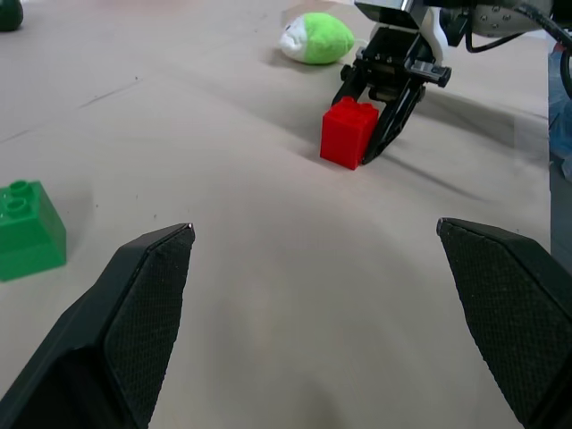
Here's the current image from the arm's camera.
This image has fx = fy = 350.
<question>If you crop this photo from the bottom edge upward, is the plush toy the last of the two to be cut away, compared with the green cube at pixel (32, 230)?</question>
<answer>yes</answer>
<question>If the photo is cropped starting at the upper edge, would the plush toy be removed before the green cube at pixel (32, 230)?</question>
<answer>yes</answer>
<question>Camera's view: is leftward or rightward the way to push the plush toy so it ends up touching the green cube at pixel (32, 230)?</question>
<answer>leftward</answer>
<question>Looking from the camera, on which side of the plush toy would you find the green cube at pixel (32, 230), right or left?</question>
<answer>left</answer>
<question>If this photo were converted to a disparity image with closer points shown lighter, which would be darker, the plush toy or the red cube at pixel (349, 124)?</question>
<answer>the plush toy</answer>
